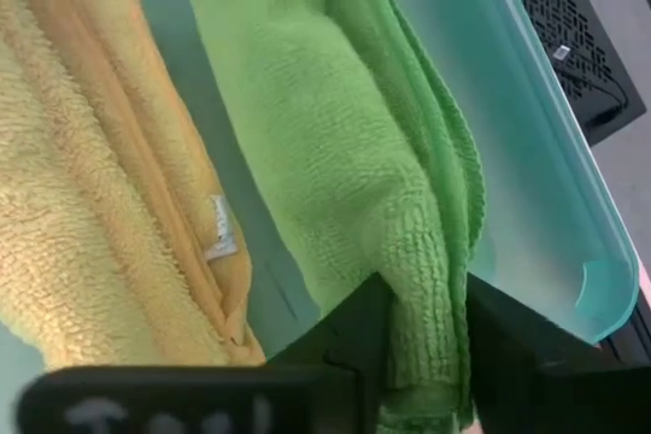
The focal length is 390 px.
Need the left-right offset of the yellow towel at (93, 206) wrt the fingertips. 10.2 cm left.
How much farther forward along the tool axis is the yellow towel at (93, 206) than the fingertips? 2.1 cm.
